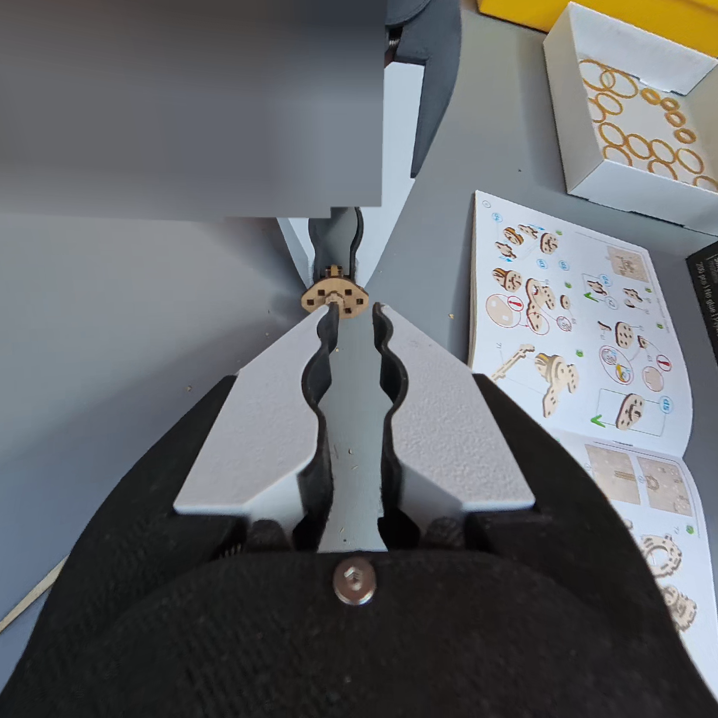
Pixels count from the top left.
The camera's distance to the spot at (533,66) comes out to 11.9in.
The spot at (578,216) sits 10.1in from the camera.
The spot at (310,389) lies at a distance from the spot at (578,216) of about 10.4in.
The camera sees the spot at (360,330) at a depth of 7.5in.
